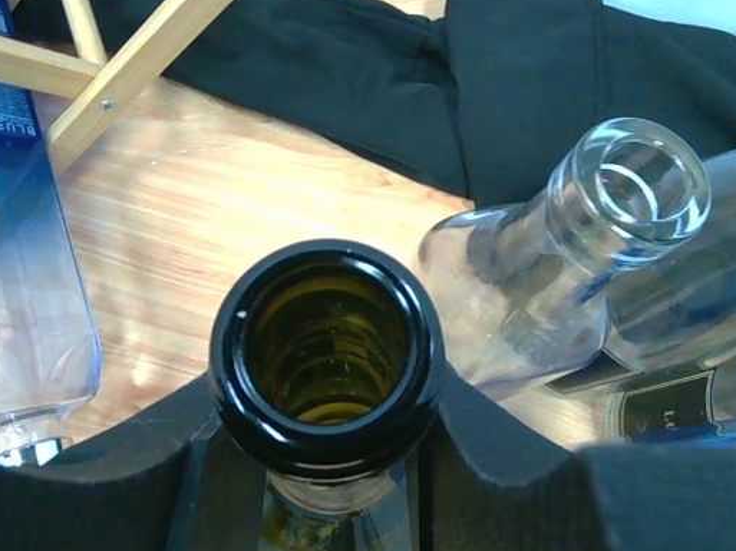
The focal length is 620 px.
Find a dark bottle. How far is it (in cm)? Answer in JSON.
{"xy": [326, 340], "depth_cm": 11.9}
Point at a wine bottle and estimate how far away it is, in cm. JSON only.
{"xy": [520, 264], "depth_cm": 16.0}
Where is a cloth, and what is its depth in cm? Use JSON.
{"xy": [461, 96], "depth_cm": 36.7}
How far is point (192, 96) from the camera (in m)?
0.410
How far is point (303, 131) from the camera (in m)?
0.411
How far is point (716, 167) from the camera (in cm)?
22.0
